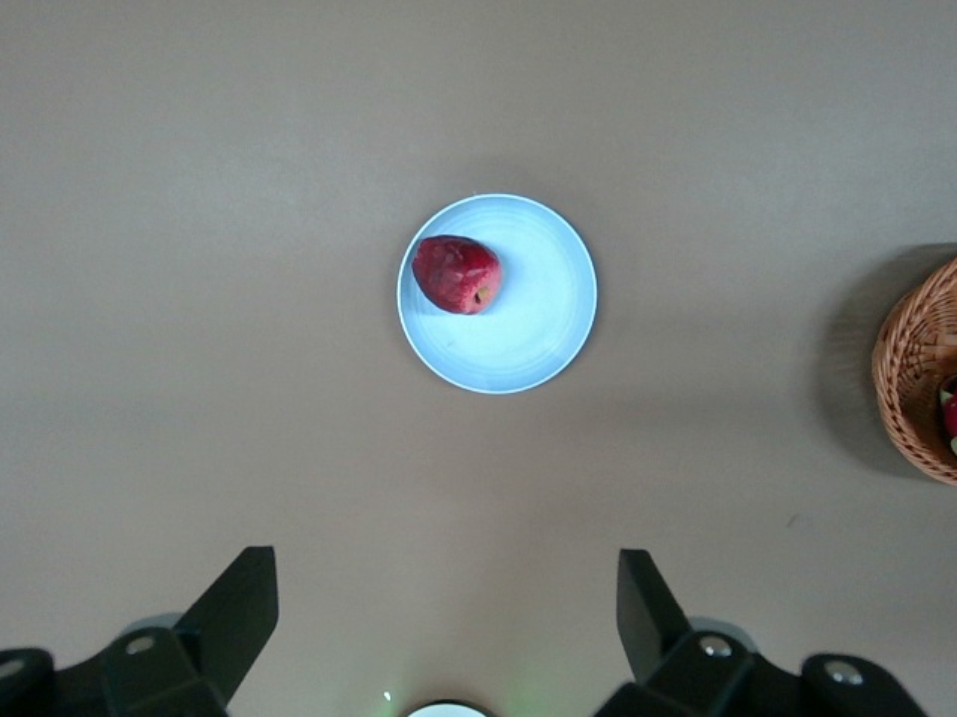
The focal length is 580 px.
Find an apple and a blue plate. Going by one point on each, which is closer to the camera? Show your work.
Apple: pixel (456, 269), depth ≈ 52.2 cm
Blue plate: pixel (506, 350), depth ≈ 60.5 cm
Depths: 52.2 < 60.5
Closer to the camera: apple
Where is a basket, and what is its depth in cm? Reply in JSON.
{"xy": [915, 351], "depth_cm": 56.7}
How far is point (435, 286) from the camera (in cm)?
53.1
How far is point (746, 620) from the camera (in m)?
0.665
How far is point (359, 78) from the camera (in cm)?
56.5
